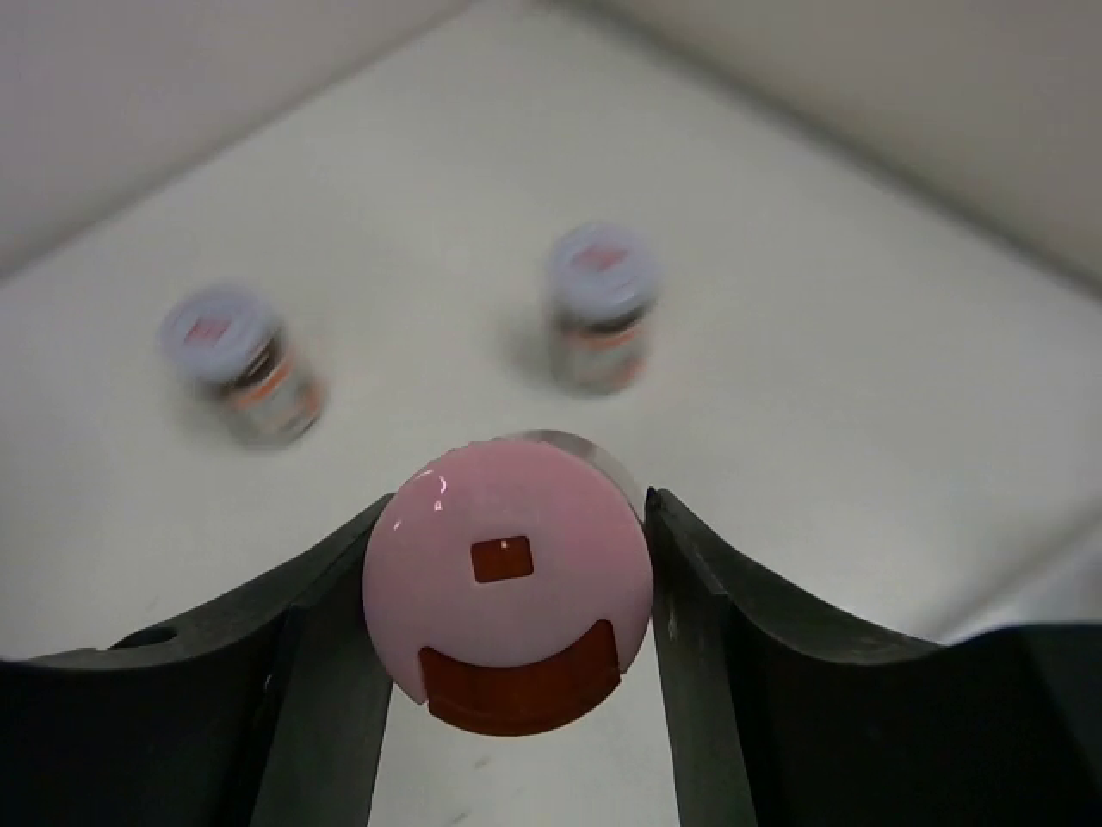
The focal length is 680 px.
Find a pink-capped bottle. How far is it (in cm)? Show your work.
Pixel: (510, 583)
Endpoints: (490, 441), (524, 734)
Size in the image = sqrt((524 - 490)**2 + (734 - 441)**2) = 295 px
Physical size ~ 4.6 cm
Depth = focal length * physical size / size in the image = 680 * 4.6 / 295 = 10.6 cm
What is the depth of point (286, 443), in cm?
43.2
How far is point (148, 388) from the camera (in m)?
0.458
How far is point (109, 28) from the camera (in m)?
0.496
